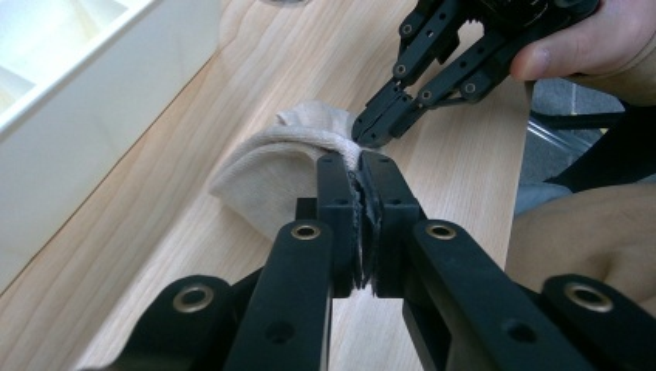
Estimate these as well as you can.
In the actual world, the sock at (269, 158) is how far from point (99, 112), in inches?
2.8
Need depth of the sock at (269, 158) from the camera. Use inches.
5.6
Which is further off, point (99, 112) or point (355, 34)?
point (355, 34)
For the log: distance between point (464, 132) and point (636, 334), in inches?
8.4
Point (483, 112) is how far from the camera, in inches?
10.3
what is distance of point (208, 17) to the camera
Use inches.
7.2
